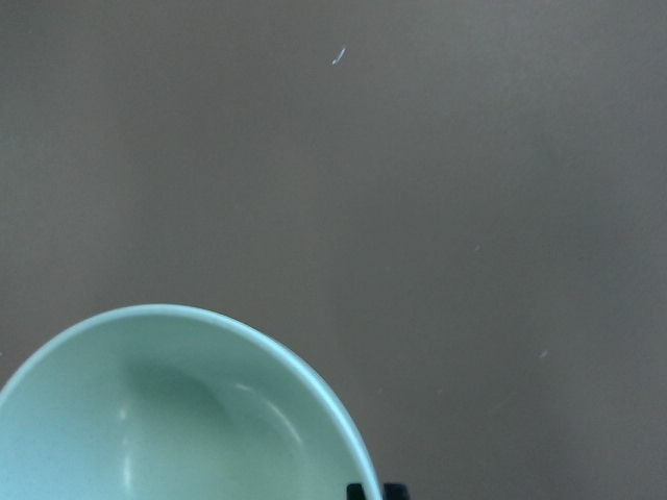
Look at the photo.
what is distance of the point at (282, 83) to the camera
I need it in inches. 10.8 in from the camera.
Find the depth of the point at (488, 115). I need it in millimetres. Roughly 238 mm from the viewpoint.
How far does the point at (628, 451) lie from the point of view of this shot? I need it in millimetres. Maybe 204 mm.
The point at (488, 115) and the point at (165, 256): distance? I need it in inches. Straight line: 7.7 in.
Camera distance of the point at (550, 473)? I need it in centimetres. The camera is 21.1 cm from the point at (550, 473).
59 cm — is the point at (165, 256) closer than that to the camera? yes
